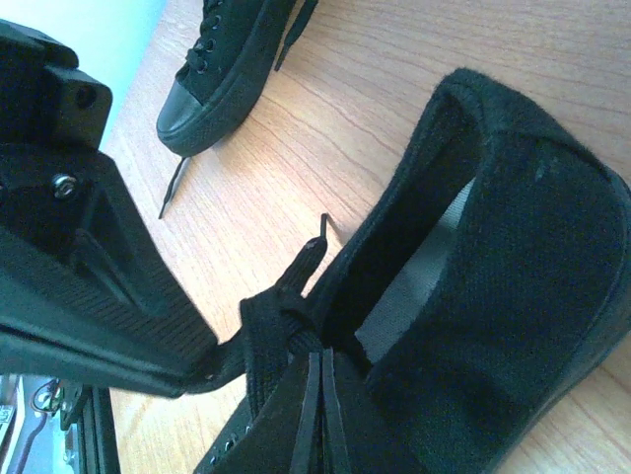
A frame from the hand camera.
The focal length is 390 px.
Which object lies further away from the lens, the point at 614,25 or the point at 346,148?
a: the point at 346,148
b: the point at 614,25
=> a
Of the point at 421,193 and the point at 363,161, which one is farther from the camera?
a: the point at 363,161
b: the point at 421,193
=> a
From where the camera is, is the point at 9,272 the more distant one compared to the point at 577,36?
a: No
b: Yes
=> a
What's the camera's distance to the point at 291,413?
a: 3.5 centimeters
b: 6.4 centimeters
=> b
Distance, the point at 421,193 to the point at 614,25?
a: 21.2 centimeters
b: 9.9 centimeters
=> b
